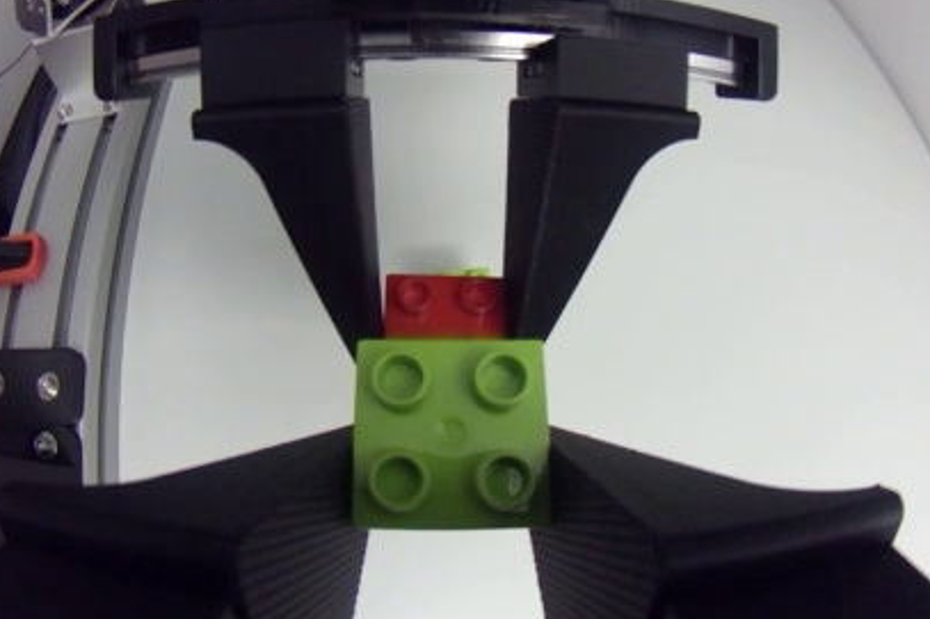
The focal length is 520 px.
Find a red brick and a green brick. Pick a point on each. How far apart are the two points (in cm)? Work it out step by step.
Red brick: pixel (444, 300), depth ~ 13.3 cm
Green brick: pixel (449, 435), depth ~ 8.2 cm
Difference across the image ~ 2.2 cm
Depth difference = 13.3 - 8.2 = 5.1 cm
Total distance = sqrt(difference across the image**2 + depth difference**2) = sqrt(2.2**2 + 5.1**2) = 5.6 cm
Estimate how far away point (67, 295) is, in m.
0.217
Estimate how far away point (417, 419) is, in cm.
8.3
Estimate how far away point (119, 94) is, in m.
0.093
